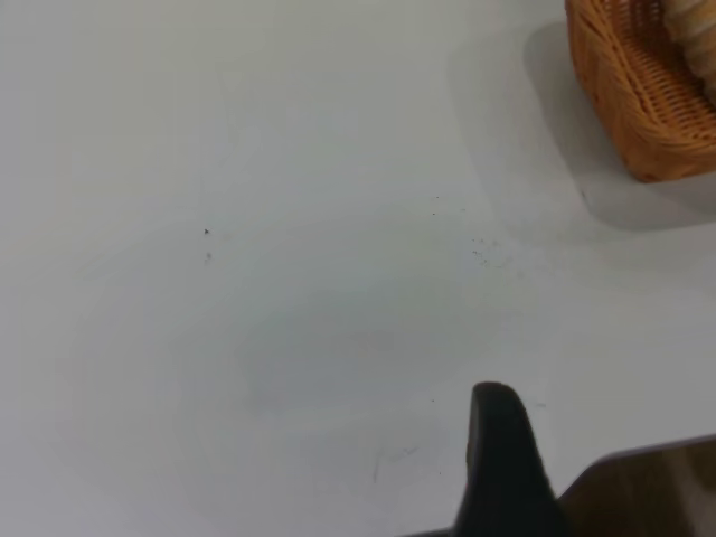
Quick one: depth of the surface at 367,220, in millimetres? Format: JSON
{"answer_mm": 495}
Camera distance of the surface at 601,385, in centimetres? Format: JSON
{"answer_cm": 43}
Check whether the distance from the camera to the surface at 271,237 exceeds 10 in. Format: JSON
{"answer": true}
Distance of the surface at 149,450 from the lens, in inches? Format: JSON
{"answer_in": 17}
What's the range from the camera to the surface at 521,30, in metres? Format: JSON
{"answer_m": 0.57}
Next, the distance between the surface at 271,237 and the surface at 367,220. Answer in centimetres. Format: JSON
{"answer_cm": 7}
